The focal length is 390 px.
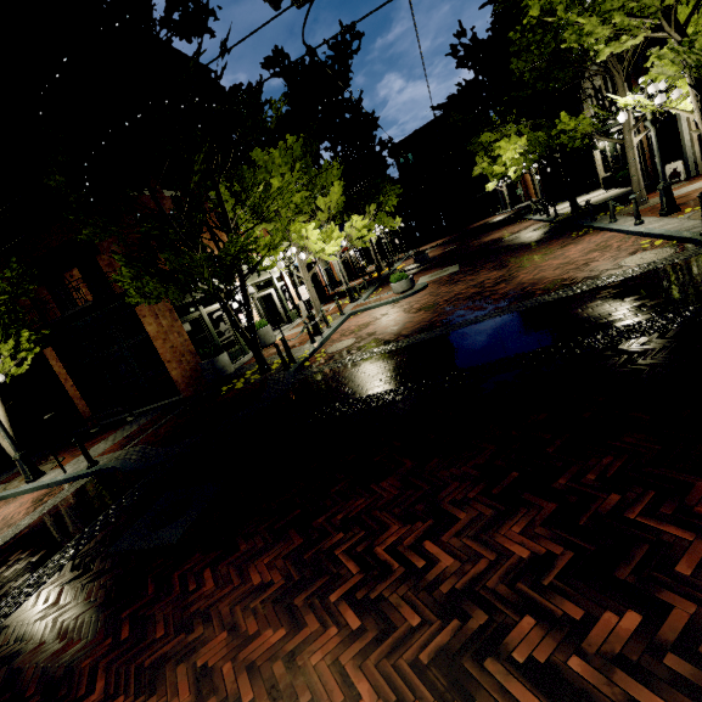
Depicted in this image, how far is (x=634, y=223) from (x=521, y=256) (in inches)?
155

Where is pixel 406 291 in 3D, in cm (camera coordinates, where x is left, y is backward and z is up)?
(-239, -1652, 257)

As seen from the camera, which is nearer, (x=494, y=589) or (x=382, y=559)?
(x=494, y=589)

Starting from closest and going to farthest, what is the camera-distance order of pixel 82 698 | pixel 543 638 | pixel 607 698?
pixel 607 698, pixel 543 638, pixel 82 698

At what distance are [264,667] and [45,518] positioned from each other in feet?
25.0

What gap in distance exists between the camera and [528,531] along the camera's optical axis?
10.4ft

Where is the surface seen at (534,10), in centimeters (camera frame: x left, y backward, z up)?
(-428, -902, 794)

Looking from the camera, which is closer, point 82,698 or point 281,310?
point 82,698

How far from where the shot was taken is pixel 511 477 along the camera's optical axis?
3.82 meters

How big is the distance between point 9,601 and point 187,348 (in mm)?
9267

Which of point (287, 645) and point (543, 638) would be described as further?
point (287, 645)

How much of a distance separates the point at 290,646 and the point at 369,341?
896 centimetres

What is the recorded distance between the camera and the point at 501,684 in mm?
2266

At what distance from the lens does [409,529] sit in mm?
3704

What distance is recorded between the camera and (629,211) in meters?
13.9

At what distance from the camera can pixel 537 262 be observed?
12712 millimetres

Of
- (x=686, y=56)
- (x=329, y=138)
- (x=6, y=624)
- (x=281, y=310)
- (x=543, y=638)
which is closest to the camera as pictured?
(x=543, y=638)

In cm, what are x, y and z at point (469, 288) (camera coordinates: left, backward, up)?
(-394, -1296, 210)

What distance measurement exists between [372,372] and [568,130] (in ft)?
41.2

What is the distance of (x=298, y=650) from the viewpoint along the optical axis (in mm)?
2980

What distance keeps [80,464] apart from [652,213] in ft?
60.5

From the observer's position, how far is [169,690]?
3.09 m

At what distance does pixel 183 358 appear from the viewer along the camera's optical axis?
1354 centimetres
